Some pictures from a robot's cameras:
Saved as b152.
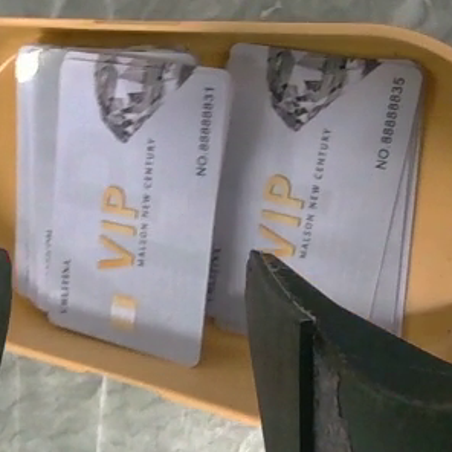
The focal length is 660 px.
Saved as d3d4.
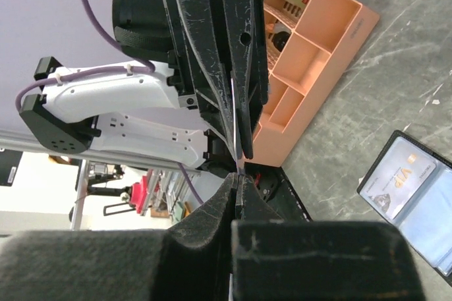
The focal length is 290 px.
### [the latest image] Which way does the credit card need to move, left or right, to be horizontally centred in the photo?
left

